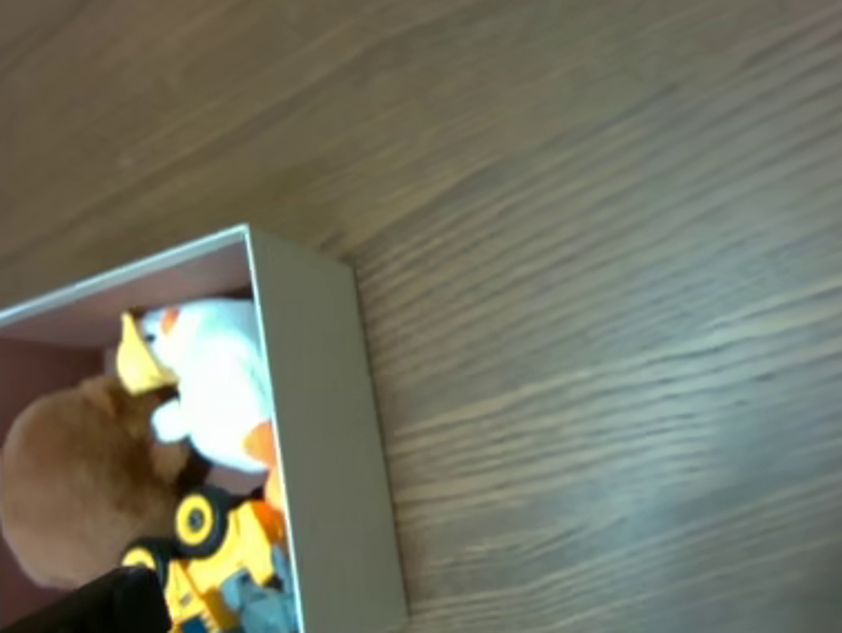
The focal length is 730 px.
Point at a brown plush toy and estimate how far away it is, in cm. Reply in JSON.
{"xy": [90, 473], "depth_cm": 36.1}
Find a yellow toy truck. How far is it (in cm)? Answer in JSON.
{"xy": [214, 562], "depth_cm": 34.3}
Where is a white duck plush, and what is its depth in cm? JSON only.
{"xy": [188, 346], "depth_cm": 36.6}
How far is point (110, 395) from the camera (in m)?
0.382
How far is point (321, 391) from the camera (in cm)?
34.0
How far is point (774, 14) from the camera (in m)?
0.345
